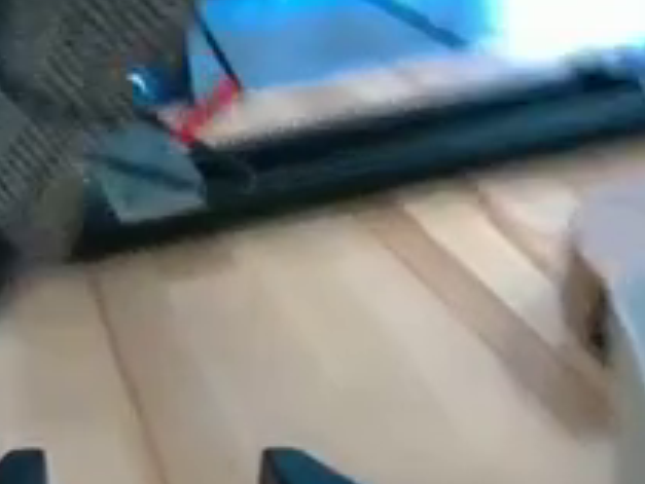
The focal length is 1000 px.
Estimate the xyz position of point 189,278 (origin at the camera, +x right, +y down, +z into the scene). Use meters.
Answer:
(-0.064, 0.018, 0.486)

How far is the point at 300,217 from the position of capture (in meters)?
0.539

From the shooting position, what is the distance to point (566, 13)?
3222mm

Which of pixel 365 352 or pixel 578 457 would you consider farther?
pixel 365 352

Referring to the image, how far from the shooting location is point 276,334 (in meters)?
0.442

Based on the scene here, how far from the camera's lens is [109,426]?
386mm

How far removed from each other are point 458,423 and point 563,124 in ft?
0.802

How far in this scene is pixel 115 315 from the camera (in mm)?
459

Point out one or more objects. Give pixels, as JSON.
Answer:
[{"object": "cable", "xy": [54, 63]}]

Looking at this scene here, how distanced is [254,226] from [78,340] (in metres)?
0.127

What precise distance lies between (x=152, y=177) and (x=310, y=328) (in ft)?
0.432

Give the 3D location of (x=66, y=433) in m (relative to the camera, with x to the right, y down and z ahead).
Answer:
(-0.100, 0.075, 0.382)

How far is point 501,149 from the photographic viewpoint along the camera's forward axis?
57.1cm

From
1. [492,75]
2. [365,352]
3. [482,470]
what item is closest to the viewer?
[482,470]

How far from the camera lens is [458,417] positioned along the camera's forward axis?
0.388 m

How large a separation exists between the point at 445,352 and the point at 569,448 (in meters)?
0.070

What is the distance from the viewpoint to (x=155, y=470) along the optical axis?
363 millimetres

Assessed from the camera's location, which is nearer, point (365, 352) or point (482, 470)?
point (482, 470)
